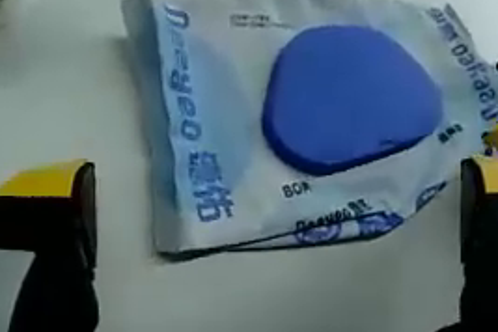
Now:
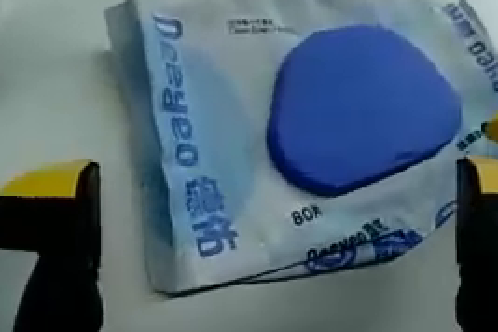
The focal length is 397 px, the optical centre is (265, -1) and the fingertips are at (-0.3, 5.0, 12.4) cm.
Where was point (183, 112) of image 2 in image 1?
[188, 93]
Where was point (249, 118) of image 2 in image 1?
[247, 101]
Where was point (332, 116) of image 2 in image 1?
[322, 103]
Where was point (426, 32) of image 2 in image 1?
[413, 34]
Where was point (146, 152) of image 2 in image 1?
[155, 126]
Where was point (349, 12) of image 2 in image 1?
[340, 12]
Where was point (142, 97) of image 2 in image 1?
[153, 77]
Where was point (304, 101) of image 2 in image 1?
[298, 90]
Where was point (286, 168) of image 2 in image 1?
[279, 148]
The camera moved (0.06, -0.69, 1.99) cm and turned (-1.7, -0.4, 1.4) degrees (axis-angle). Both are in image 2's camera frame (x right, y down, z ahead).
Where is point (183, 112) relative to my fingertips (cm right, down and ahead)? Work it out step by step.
Match in image 1: (188, 93)
Lens distortion: small
With the camera's turn undone = (188, 93) rotated by (1.7, 0.4, -1.4) degrees = (194, 82)
Disparity in y = 82 - 112 = -30 px
Pixels from centre = 82 - (-1) = 83 px
Depth = (focal length * move down - pixels from centre * move ahead) / disparity = (397 * (-0.69) - 83 * 1.99) / (-30) = (-273.93 - 165.17) / (-30) = -439.1 / (-30) = 14.6 cm
Right of the camera: about -3.2 cm
Down from the camera: about 4.3 cm
Offset = (right, down, depth) - fingertips = (-3.2, 4.3, 14.6) - (-0.3, 5.0, 12.4) = (-2.9, -0.7, 2.2) cm
Between the fingers? no
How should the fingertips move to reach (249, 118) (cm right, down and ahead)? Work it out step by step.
Match in image 1: (247, 101)
Lens distortion: small
With the camera's turn undone = (247, 101) rotated by (1.7, 0.4, -1.4) degrees = (252, 89)
Disparity in y = 89 - 118 = -29 px
Pixels from centre = 89 - (-1) = 90 px
Depth = (focal length * move down - pixels from centre * move ahead) / disparity = (397 * (-0.69) - 90 * 1.99) / (-29) = (-273.93 - 179.1) / (-29) = -453.03 / (-29) = 15.6 cm
Right of the camera = (x - centre x) * depth / focal length = (249 - 265) * 15.6 / 397 = -0.6 cm
Down from the camera = (y - centre y) * depth / focal length = (118 - (-1)) * 15.6 / 397 = 4.7 cm
Offset = (right, down, depth) - fingertips = (-0.6, 4.7, 15.6) - (-0.3, 5.0, 12.4) = (-0.3, -0.3, 3.2) cm
Between the fingers? no
